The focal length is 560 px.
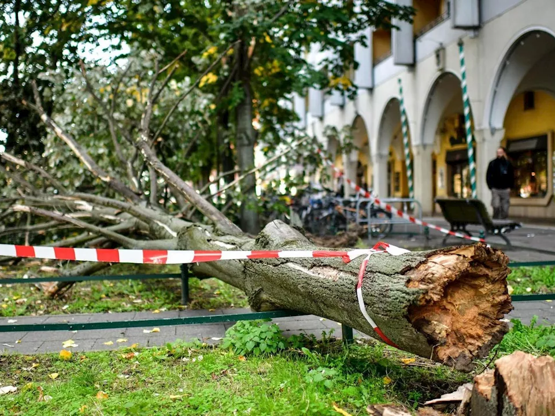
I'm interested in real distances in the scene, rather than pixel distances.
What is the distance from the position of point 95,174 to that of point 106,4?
3.62m

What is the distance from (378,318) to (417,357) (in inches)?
42.3

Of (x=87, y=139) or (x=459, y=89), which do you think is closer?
(x=87, y=139)

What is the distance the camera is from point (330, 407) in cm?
274

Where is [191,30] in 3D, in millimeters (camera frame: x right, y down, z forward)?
(-1680, -3455, 10894)

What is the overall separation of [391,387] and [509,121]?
65.9 feet

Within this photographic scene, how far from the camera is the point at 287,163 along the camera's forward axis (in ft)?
36.8

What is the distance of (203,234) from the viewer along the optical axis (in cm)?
509

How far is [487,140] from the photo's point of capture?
16.4 metres

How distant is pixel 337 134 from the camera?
45.2 ft

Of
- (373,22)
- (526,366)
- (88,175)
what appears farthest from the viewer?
(373,22)

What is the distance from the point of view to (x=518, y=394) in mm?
2319

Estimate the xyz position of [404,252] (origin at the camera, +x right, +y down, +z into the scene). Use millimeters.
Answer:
(681, 239, 3009)

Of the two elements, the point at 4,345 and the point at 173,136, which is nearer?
the point at 4,345

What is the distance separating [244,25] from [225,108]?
8.92 feet

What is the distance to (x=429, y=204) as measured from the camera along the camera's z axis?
21966mm

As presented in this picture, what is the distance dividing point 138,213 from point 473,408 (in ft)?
16.4

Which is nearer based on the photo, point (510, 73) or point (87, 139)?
point (87, 139)

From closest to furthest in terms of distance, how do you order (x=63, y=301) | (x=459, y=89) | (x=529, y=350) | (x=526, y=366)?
(x=526, y=366)
(x=529, y=350)
(x=63, y=301)
(x=459, y=89)

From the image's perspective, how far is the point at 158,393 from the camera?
10.2 feet

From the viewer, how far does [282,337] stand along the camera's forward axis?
3.95 meters

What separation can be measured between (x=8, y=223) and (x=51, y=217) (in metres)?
2.80

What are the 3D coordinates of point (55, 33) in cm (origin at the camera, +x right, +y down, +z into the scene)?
(-355, -280, 895)
